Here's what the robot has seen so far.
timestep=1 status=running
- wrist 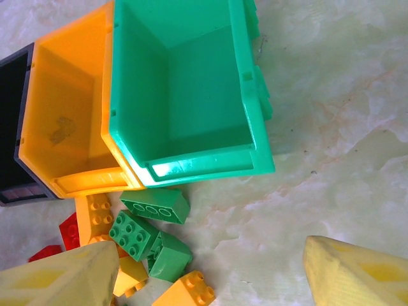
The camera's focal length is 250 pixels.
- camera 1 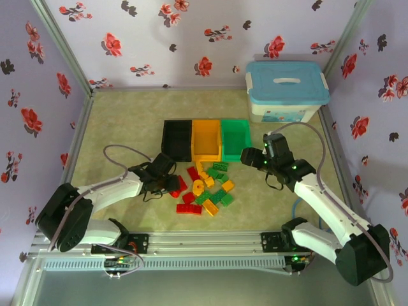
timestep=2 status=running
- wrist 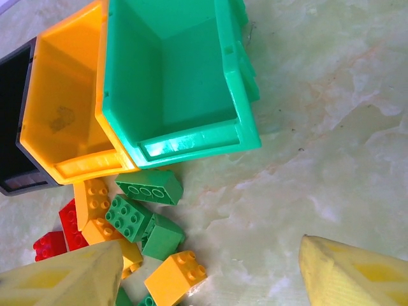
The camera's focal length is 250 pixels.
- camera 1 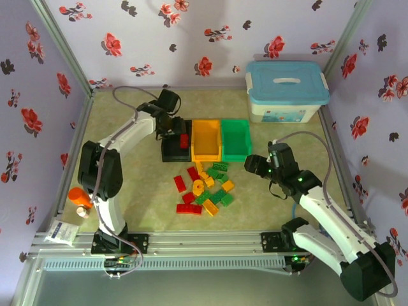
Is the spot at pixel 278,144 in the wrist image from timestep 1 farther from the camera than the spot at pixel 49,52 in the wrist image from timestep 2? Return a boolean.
false
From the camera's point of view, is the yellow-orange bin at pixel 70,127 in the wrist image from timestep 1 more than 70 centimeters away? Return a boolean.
false
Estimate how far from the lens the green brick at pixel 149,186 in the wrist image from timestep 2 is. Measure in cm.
around 25 centimeters
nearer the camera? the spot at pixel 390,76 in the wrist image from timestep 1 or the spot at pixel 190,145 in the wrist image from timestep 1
the spot at pixel 390,76 in the wrist image from timestep 1
